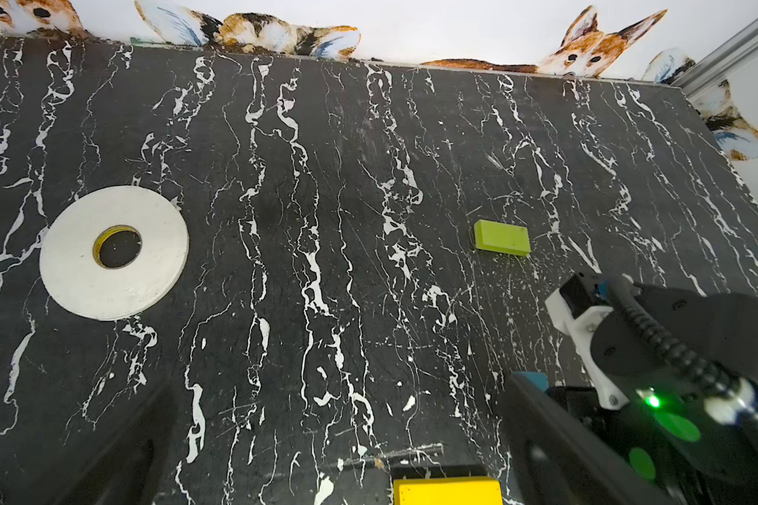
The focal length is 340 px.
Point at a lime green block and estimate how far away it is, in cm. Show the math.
Position in the image: (496, 236)
Edge pixels: (474, 233), (529, 242)
Size in pixels = sqrt((529 - 474)^2 + (242 - 233)^2) = 56 px
Physical size: about 6.5 cm
Depth = focal length * physical size / size in pixels = 340 * 6.5 / 56 = 39.5 cm
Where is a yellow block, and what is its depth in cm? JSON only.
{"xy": [466, 492], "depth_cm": 27.4}
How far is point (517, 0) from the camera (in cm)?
46.1
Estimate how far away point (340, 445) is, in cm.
28.8
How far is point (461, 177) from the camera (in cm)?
43.2
